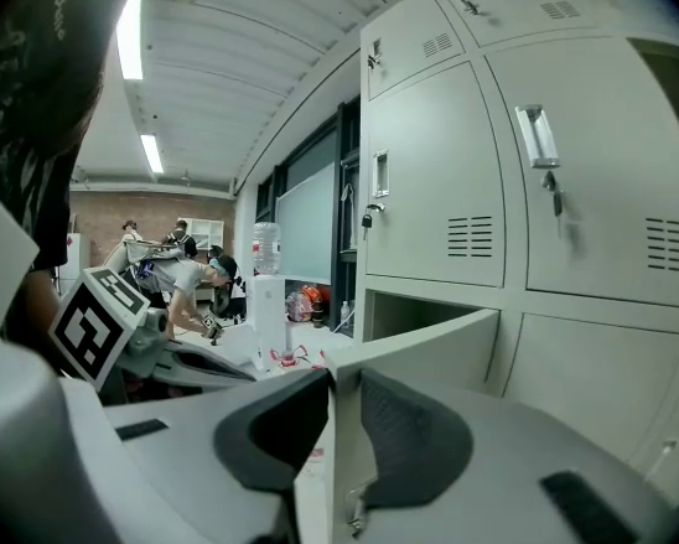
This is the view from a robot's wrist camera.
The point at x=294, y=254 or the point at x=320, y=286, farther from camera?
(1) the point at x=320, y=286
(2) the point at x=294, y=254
2
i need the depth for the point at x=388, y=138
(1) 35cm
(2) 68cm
1
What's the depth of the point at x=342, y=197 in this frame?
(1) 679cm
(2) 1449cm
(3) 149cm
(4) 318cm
3
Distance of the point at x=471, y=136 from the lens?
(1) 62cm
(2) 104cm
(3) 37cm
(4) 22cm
4
